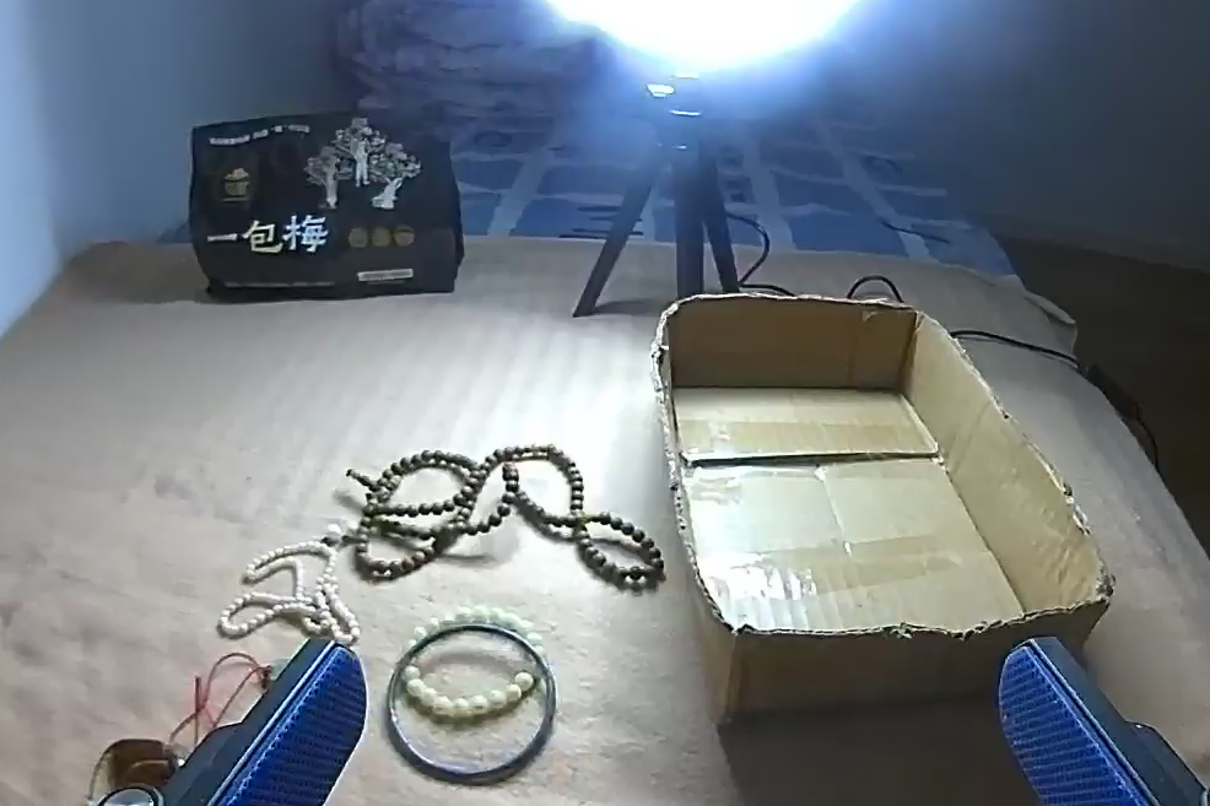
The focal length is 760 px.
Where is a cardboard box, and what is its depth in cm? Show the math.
Location: (871, 525)
Endpoints: (680, 523), (1044, 459)
Apparent span = sqrt((1044 - 680)^2 + (523 - 459)^2) = 370 px
Real span ≈ 18.6 cm
Distance = focal length * real span / apparent span = 760 * 18.6 / 370 = 38.2 cm
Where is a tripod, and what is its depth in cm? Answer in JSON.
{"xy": [687, 160], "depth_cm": 48.3}
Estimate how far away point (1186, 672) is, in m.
0.305
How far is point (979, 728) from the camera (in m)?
0.285
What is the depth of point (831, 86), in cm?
158.0
